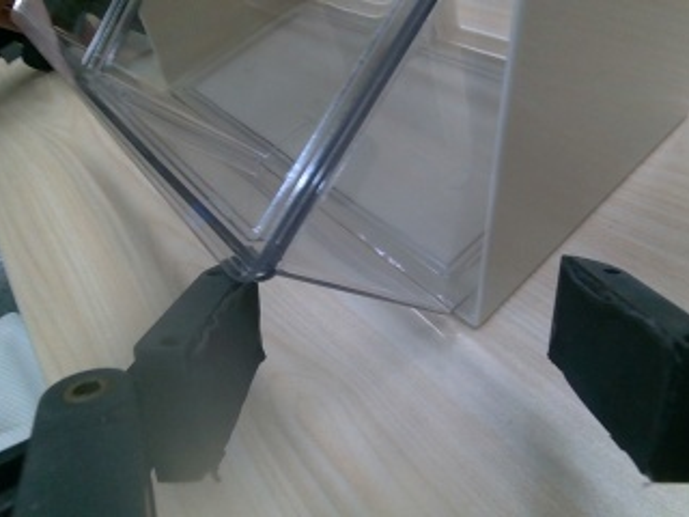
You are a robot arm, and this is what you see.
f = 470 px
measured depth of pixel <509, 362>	150 mm
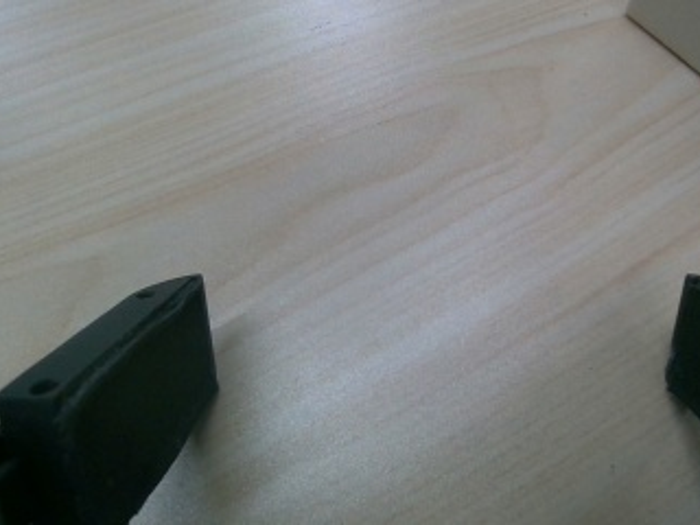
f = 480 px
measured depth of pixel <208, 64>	158 mm
